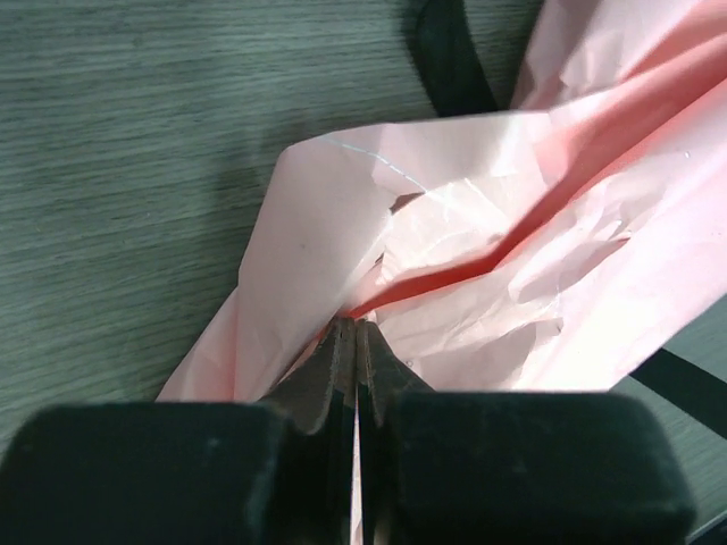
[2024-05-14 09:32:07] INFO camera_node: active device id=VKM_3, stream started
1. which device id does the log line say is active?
VKM_3
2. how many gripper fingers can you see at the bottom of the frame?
Two gripper fingers are visible.
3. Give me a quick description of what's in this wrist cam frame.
A dark two-fingered gripper is over a crumpled pale pink sheet-like item lying on a grey wood-grain surface, with black strap-like pieces near it.
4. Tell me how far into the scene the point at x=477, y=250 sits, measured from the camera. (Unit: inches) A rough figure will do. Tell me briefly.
5 inches from the camera.
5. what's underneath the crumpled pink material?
a grey wood-grain surface
